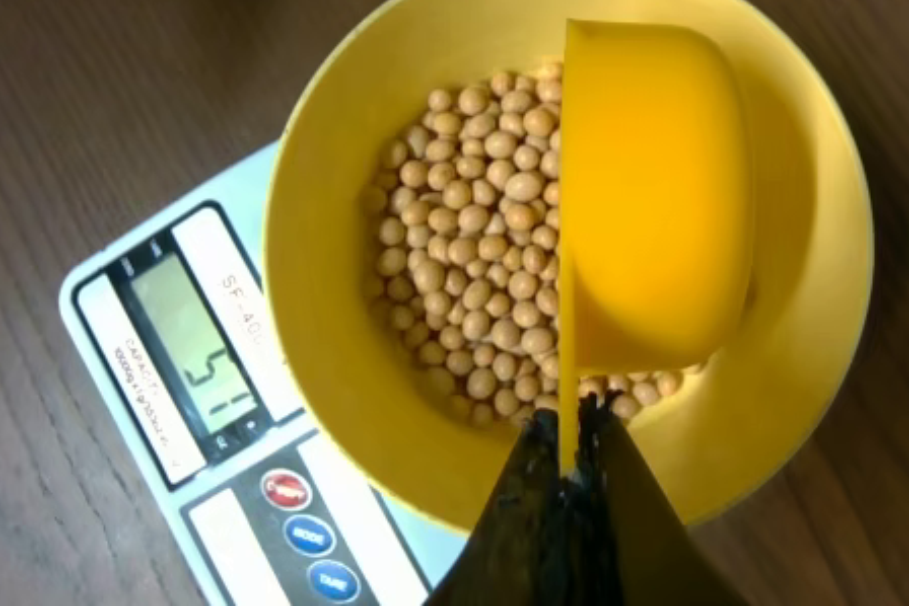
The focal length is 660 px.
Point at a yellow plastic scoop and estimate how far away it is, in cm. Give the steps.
Pixel: (654, 242)
Opposite edges: (561, 241), (751, 241)
Size in the image = 751 − 561 = 190 px
True size ≈ 2.8 cm
Distance from the camera = focal length × true size ÷ size in the image = 660 × 2.8 ÷ 190 = 9.7 cm
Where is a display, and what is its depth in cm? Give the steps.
Pixel: (167, 294)
Opposite edges: (154, 266), (232, 419)
Size in the image = √((232 − 154)² + (419 − 266)²) = 172 px
True size ≈ 5.0 cm
Distance from the camera = focal length × true size ÷ size in the image = 660 × 5.0 ÷ 172 = 19.2 cm
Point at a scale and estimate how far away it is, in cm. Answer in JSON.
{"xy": [295, 536], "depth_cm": 18.5}
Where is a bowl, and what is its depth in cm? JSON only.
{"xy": [473, 21], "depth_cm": 14.1}
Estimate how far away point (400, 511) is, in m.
0.18
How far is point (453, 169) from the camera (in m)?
0.16
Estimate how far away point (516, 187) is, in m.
0.15
